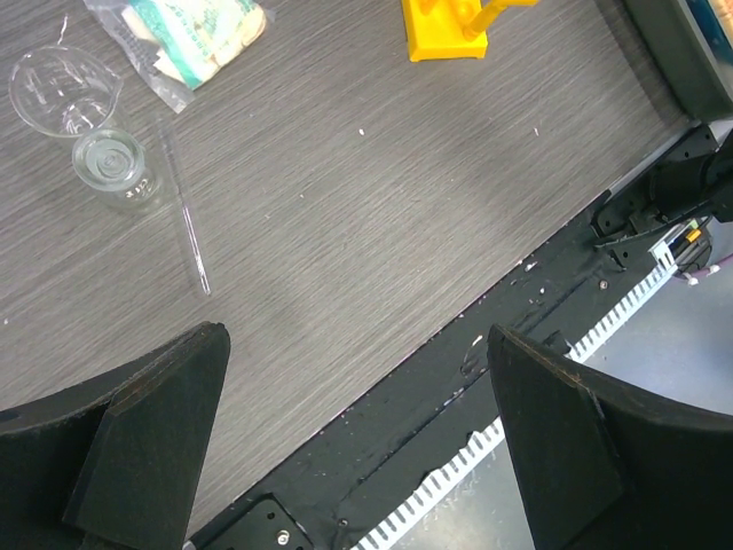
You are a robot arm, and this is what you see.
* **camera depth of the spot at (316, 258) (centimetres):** 38.9
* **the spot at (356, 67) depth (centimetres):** 40.1
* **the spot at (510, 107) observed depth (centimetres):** 44.8
